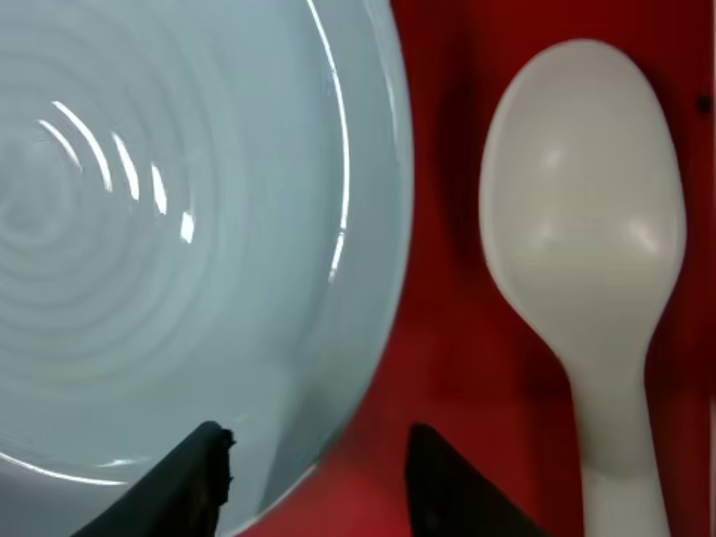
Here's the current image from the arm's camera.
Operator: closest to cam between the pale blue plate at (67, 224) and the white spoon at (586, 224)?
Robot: white spoon
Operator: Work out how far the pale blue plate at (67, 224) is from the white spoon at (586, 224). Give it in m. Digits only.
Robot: 0.11
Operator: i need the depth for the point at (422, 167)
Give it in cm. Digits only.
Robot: 10
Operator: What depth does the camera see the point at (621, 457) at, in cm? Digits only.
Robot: 10
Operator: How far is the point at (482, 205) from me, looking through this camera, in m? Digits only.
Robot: 0.09
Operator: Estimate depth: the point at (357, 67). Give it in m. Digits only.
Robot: 0.09
